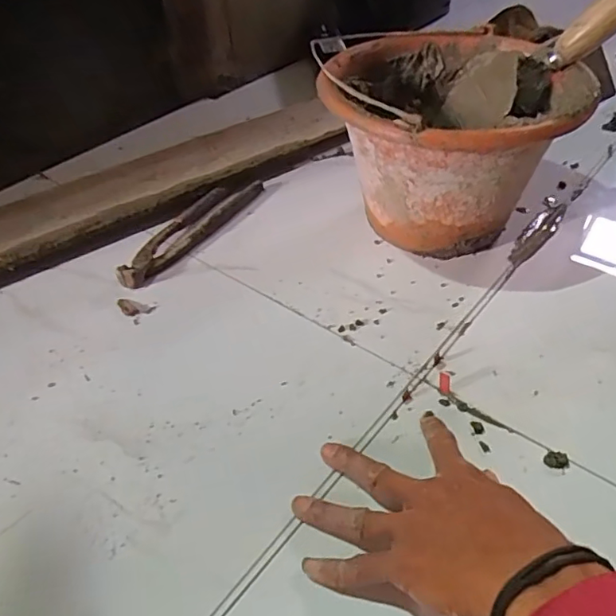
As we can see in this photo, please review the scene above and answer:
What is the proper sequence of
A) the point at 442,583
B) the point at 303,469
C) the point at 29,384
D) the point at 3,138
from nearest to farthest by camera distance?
1. the point at 442,583
2. the point at 303,469
3. the point at 29,384
4. the point at 3,138

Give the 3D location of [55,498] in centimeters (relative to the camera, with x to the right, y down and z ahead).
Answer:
(-18.2, 13.8, 39.8)

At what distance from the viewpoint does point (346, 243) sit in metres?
0.61

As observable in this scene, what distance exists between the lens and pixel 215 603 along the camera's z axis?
0.34 meters

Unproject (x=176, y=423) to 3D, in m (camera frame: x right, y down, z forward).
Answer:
(-0.106, 0.092, 0.442)

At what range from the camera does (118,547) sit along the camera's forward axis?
37.1 centimetres

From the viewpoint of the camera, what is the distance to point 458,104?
59.2 centimetres

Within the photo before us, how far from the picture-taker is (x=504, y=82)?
543mm

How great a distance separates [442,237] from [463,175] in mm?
80

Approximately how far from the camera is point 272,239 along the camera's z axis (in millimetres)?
623

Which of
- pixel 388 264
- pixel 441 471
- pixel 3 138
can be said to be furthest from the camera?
pixel 3 138

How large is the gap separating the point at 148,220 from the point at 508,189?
0.40m

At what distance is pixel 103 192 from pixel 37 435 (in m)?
0.35

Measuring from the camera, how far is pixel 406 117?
0.45 meters

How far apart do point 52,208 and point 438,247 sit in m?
0.46

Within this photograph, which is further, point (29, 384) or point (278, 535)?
point (29, 384)

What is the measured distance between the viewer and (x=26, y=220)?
646mm

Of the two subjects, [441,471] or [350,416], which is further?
[350,416]

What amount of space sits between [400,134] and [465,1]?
1180 mm

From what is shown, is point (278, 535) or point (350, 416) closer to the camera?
point (278, 535)

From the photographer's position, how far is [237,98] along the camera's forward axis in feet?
3.11

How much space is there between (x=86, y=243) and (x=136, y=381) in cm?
21.5

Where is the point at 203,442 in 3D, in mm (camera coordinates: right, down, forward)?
(-82, 105, 430)
